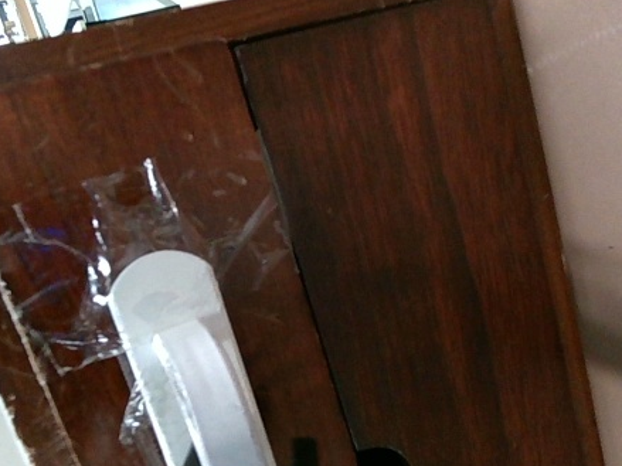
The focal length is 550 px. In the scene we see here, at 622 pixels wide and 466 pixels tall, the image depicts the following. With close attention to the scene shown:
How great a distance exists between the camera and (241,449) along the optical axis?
0.414 feet

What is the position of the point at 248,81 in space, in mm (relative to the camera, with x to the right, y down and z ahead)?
(-19, -45, 167)

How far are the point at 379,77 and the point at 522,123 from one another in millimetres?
65

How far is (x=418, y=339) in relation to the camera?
0.195m

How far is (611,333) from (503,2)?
0.136 m

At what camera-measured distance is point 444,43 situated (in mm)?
197

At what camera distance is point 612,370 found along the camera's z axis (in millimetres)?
231

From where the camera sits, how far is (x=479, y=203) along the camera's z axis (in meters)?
0.207

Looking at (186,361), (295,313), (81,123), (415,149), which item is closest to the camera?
(186,361)

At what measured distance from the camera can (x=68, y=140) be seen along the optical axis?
0.481 ft

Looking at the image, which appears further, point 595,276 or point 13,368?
point 595,276

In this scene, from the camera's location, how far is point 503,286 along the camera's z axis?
0.213 metres

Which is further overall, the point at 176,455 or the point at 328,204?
the point at 328,204

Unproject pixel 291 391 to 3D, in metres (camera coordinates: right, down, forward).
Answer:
(-0.006, 0.050, 0.171)

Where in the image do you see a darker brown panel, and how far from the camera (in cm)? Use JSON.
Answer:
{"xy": [425, 228], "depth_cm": 19.5}

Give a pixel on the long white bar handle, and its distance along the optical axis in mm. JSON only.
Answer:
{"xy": [184, 343], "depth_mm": 129}

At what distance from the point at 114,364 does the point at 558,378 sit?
0.177 m

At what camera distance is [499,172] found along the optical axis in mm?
211
